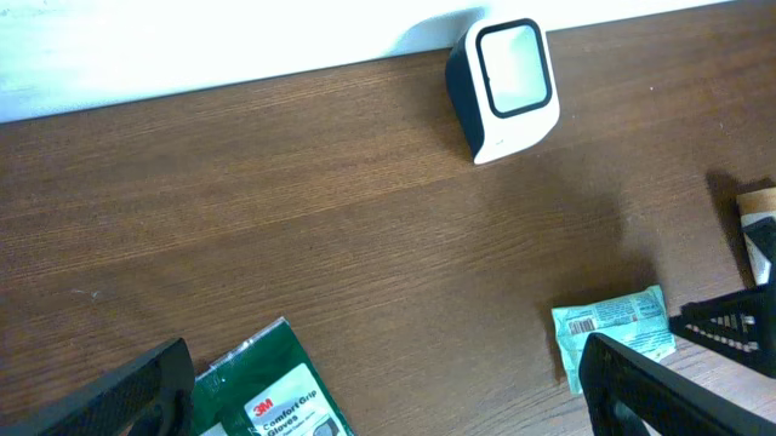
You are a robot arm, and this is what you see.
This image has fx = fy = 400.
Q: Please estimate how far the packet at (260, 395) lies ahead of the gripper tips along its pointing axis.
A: Approx. 6.5 in.
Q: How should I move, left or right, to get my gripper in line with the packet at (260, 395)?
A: That's left.
